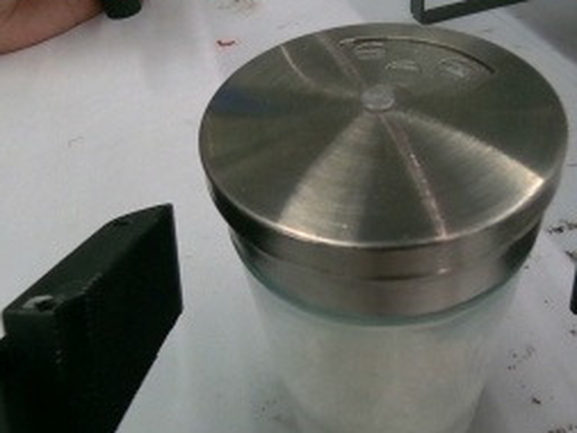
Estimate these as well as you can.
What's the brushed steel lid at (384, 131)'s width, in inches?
1.7 in

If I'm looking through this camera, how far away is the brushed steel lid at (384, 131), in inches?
2.5 in

